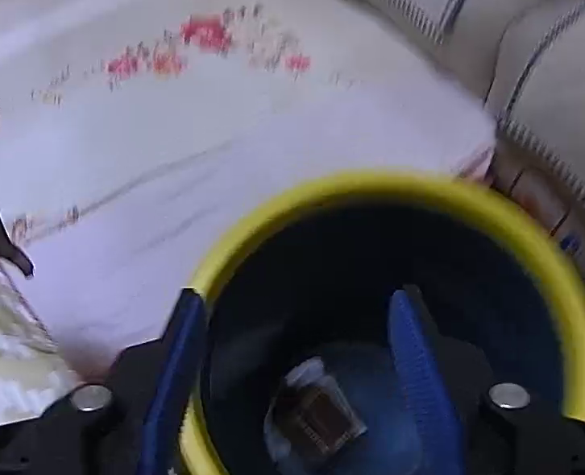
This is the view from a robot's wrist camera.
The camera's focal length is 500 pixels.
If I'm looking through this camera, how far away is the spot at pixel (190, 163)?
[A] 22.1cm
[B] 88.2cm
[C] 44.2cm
[B]
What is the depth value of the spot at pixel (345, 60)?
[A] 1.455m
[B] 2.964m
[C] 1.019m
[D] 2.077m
[C]
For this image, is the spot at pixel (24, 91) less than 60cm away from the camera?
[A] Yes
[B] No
[B]
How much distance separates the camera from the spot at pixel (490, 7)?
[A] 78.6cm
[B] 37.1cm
[A]
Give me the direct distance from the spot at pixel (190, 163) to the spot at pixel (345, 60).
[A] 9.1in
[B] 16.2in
[B]
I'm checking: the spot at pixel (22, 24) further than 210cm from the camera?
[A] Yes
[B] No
[B]
